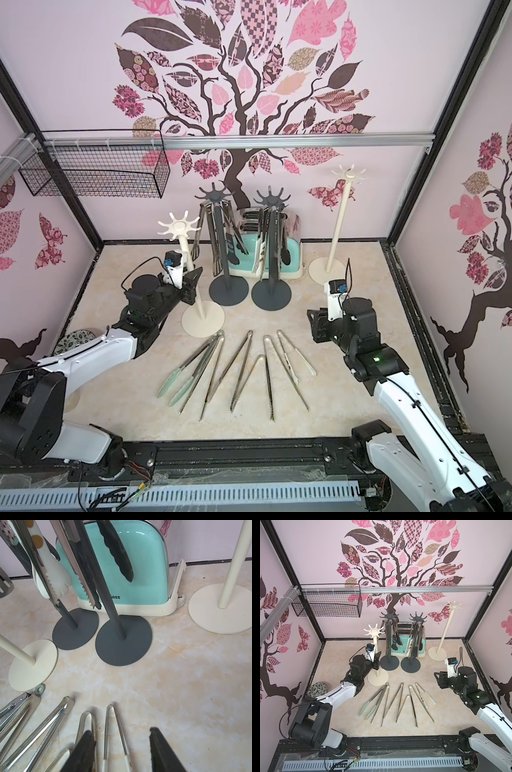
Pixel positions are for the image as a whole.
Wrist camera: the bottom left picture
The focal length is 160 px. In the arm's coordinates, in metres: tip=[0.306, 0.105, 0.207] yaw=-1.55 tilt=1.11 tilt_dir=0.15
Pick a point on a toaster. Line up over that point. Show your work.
Toaster: pixel (145, 569)
Going straight down, the gripper lands at: (153, 759)
Gap right in the picture ≈ 0.029 m (as if seen from straight overhead; perspective puts the point's pixel left of the landing spot)
Gap up in the picture ≈ 0.266 m
Picture right, in the arm's axes = (cos(yaw), sin(yaw)) = (cos(-1.55), sin(-1.55)) = (0.021, -1.000)
Picture up, in the arm's axes = (-sin(yaw), cos(yaw)) = (1.000, 0.021)
Move = gap right × picture right + gap up × picture up = 0.029 × (0.021, -1.000) + 0.266 × (1.000, 0.021) = (0.267, -0.023) m
New position = tip + move = (0.306, 0.105) + (0.267, -0.023) = (0.573, 0.082) m
Length of the move = √(0.267² + (-0.023)²) = 0.268 m
Lined up before moving (within 0.02 m)? 0.268 ≥ 0.02, so no
